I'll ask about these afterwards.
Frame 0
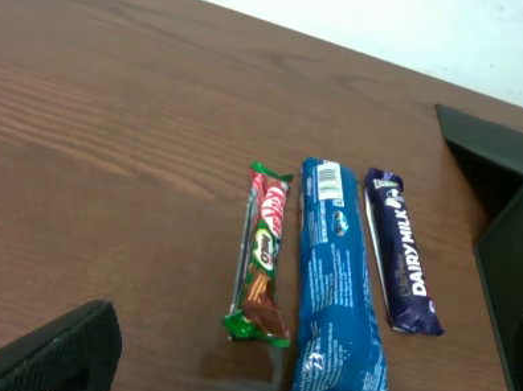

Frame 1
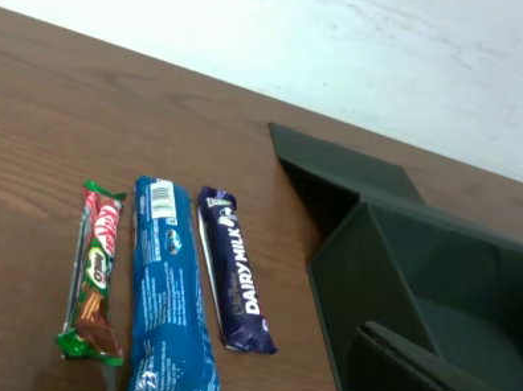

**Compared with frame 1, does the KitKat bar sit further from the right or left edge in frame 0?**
Left.

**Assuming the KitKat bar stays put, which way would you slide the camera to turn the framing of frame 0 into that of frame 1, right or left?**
Right.

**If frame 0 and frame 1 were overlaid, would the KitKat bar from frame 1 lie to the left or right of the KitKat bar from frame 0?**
Left.

